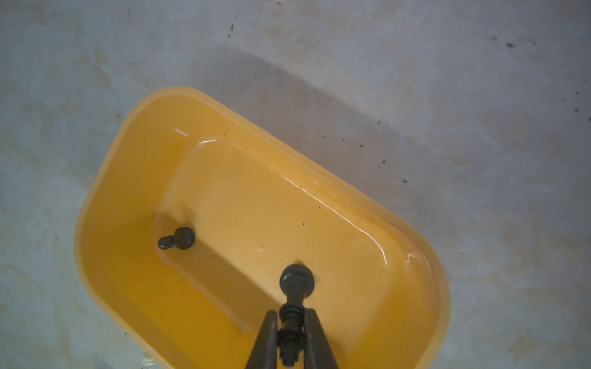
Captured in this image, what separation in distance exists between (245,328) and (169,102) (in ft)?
0.626

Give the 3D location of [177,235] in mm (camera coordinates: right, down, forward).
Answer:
(-111, 38, 201)

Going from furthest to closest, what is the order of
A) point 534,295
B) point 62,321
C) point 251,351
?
point 62,321
point 534,295
point 251,351

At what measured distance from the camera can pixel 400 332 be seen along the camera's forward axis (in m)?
0.143

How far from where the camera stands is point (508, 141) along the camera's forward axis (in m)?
0.168

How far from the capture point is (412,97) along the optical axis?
18.1 cm

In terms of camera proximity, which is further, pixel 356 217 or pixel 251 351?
pixel 356 217

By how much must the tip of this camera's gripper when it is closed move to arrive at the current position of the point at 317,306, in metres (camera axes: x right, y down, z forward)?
(0.023, 0.045, 0.093)

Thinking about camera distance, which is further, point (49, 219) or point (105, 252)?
point (49, 219)

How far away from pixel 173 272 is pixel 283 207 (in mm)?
127

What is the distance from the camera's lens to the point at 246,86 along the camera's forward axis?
20.9 centimetres

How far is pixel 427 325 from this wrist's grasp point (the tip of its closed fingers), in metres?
0.088

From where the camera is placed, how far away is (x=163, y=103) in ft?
0.490

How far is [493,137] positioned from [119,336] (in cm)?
41.0

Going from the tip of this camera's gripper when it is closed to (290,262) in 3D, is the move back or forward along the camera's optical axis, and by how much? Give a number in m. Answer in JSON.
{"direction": "forward", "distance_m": 0.098}

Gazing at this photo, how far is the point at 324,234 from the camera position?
0.617ft

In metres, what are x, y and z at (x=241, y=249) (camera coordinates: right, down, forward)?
(-0.050, 0.051, 0.202)

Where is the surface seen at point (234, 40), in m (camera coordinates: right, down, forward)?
(-0.059, -0.147, 0.213)

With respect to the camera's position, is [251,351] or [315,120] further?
[315,120]

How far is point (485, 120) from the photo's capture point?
0.560ft

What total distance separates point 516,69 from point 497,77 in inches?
0.57

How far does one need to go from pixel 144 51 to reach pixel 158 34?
0.075ft

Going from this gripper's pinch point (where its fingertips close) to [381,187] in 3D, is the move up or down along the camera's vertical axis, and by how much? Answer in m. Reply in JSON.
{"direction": "up", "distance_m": 0.055}

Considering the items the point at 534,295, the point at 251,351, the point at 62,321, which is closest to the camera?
the point at 251,351

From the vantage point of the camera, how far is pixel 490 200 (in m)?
0.169

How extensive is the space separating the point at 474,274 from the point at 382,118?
0.470ft

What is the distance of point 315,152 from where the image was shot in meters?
0.195
